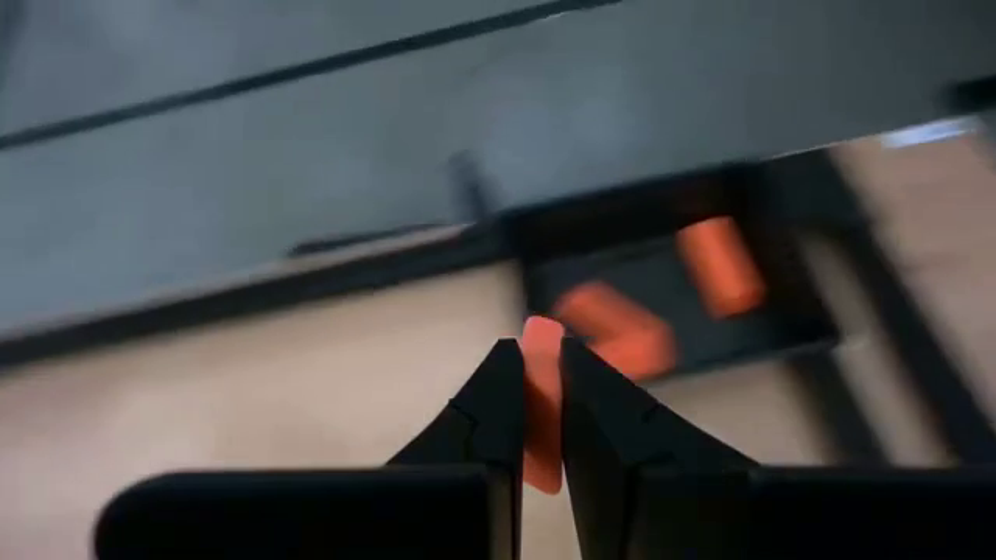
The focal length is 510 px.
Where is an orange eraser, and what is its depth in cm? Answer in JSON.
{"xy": [710, 243], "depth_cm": 29.8}
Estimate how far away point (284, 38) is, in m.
1.653
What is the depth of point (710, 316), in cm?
29.2
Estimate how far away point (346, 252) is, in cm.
34.7
